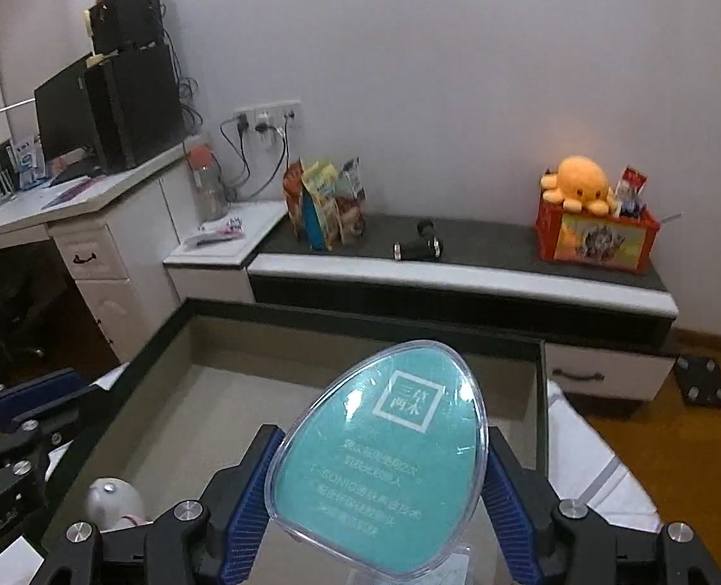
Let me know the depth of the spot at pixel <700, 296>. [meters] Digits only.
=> 1.063
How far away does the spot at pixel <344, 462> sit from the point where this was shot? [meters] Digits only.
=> 0.090
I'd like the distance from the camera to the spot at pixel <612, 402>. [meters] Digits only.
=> 1.022
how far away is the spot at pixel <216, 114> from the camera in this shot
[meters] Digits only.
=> 1.199
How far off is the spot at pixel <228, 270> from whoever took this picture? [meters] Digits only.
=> 1.061
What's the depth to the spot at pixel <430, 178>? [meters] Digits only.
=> 1.163
